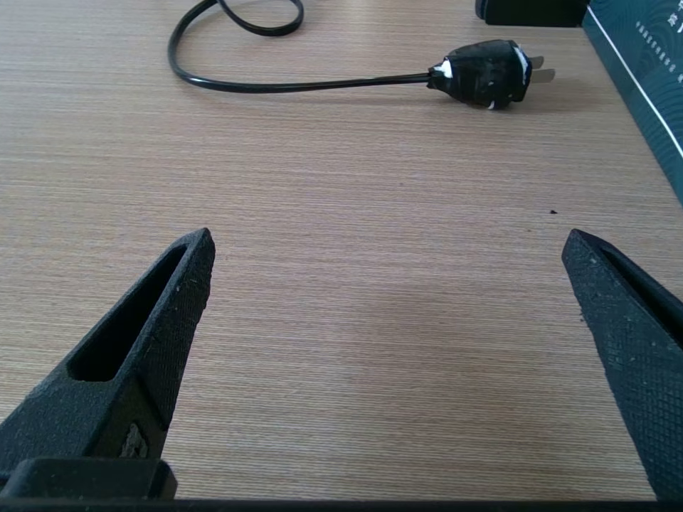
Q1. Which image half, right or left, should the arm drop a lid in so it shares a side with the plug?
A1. Right

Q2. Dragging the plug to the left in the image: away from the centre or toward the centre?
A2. Toward the centre

